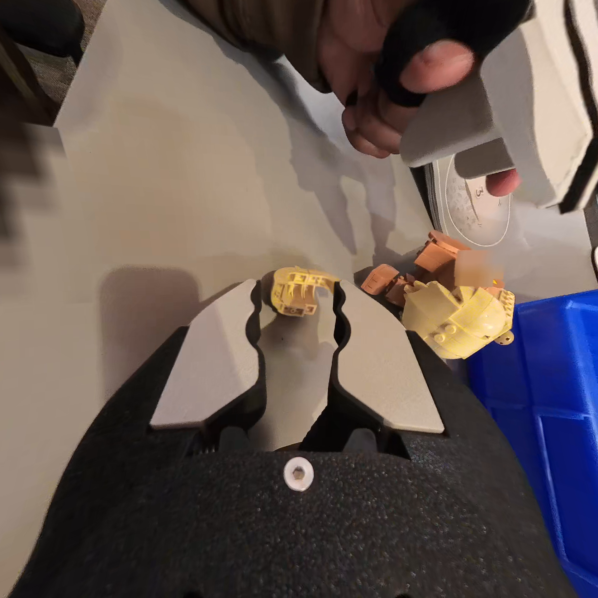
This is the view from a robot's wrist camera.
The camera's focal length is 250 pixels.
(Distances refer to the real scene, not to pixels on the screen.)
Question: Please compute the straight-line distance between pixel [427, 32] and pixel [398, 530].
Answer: 15 cm

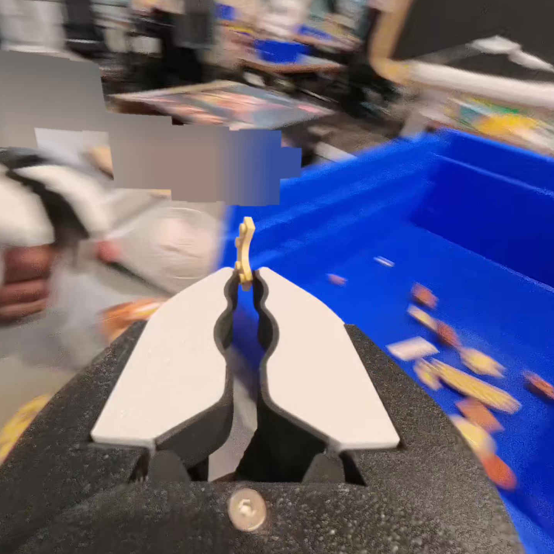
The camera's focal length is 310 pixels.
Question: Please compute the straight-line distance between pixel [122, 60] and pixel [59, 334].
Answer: 464 cm

